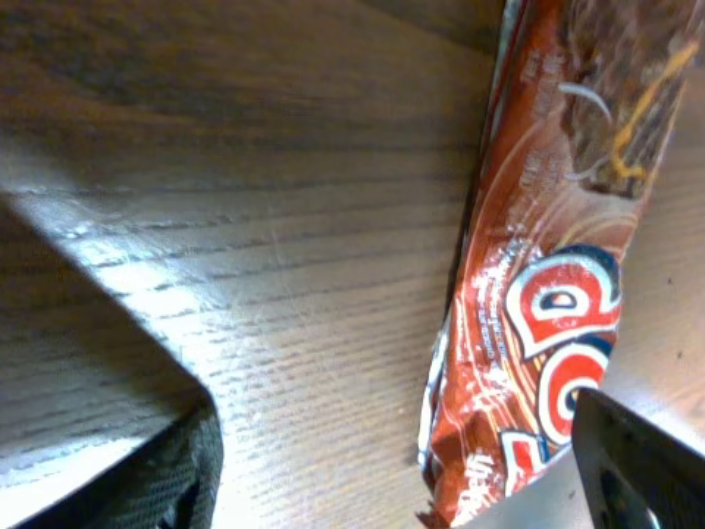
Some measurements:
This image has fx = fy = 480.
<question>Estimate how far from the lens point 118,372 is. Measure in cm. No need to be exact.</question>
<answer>8</answer>
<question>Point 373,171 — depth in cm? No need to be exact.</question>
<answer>9</answer>
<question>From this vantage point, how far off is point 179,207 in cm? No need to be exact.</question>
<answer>7</answer>
